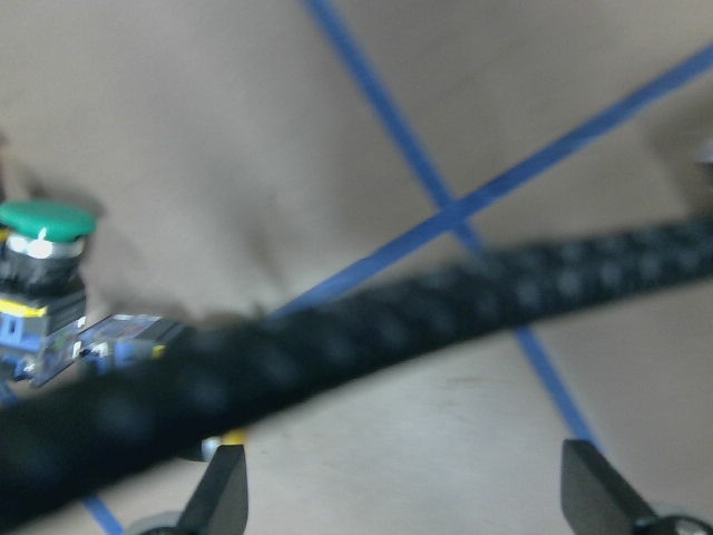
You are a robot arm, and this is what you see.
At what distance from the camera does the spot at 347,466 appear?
From the viewpoint of this photo, the spot at 347,466 is 27.9 cm away.
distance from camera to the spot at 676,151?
The spot at 676,151 sits 24.8 cm from the camera.
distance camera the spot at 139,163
In this image, the depth of the spot at 139,163 is roughly 25.0 cm.
